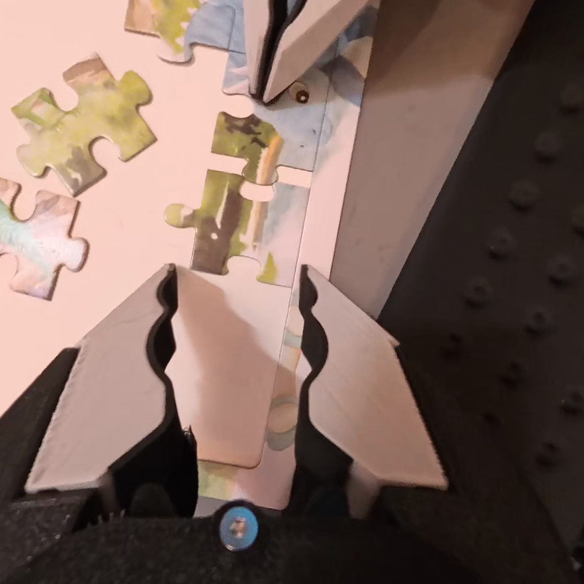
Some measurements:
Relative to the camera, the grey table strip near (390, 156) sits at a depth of 16.7 cm.
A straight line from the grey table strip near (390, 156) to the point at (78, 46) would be 14.7 cm long.
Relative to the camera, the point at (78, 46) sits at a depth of 14.6 cm.
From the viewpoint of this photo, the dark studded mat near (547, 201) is 15.4 cm away.
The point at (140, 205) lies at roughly 14.9 cm from the camera.
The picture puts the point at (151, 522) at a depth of 4.8 cm.
